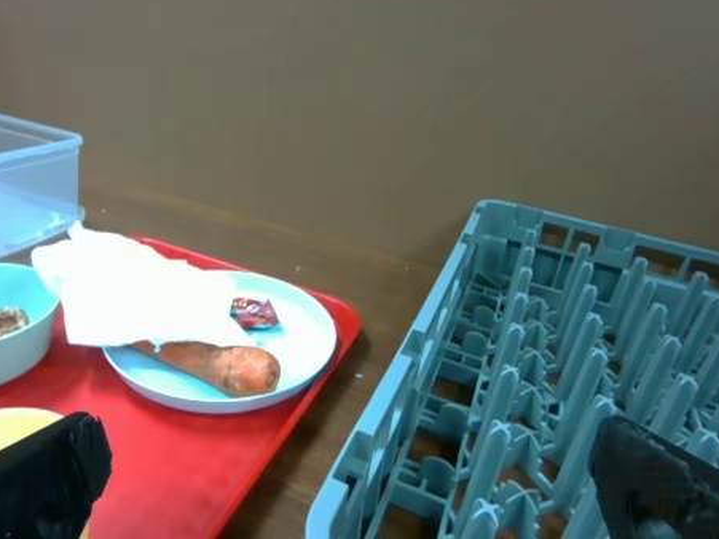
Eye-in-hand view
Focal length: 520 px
**Is a small rightward camera yaw a good way to centre the napkin at 137,297?**
no

**Which side edge of the image, right or left, would the napkin at 137,297 reach first if pushed sideways along the shortest route out?**
left

